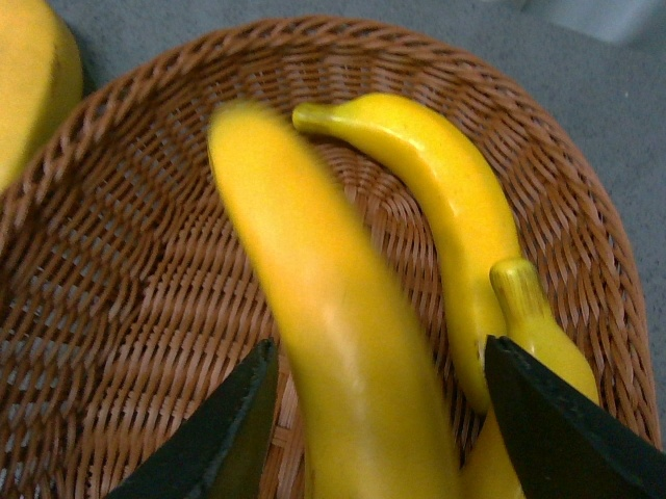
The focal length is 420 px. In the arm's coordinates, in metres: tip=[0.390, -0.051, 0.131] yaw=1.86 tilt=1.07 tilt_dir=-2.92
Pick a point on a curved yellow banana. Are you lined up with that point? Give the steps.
Curved yellow banana: pixel (376, 413)
Spot straight below the gripper: (351, 368)
Gap right in the image ~ 0.007 m
Gap up in the image ~ -0.011 m
Image right, in the arm's axes = (cos(yaw), sin(yaw)) = (cos(1.86), sin(1.86)) = (-0.285, 0.958)
Image up, in the arm's axes = (-sin(yaw), cos(yaw)) = (-0.958, -0.285)
Move = gap right * image right + gap up * image up = 0.007 * (-0.285, 0.958) + (-0.011) * (-0.958, -0.285) = (0.009, 0.010) m
New position = tip + move = (0.390, -0.051) + (0.009, 0.010) = (0.399, -0.041) m
Distance to move = sqrt(0.009**2 + 0.010**2) = 0.013 m
Lined up (within 0.02 m)? 0.013 < 0.02, so yes
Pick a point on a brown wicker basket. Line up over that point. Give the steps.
Brown wicker basket: pixel (132, 306)
Spot straight below the gripper: (351, 368)
Gap right in the image ~ -0.090 m
Gap up in the image ~ 0.045 m
Image right, in the arm's axes = (cos(yaw), sin(yaw)) = (cos(1.86), sin(1.86)) = (-0.285, 0.958)
Image up, in the arm's axes = (-sin(yaw), cos(yaw)) = (-0.958, -0.285)
Move = gap right * image right + gap up * image up = -0.090 * (-0.285, 0.958) + 0.045 * (-0.958, -0.285) = (-0.017, -0.099) m
New position = tip + move = (0.390, -0.051) + (-0.017, -0.099) = (0.373, -0.150) m
Distance to move = sqrt((-0.017)**2 + (-0.099)**2) = 0.100 m
Lined up to begin with (within 0.02 m)? 0.100 >= 0.02, so no
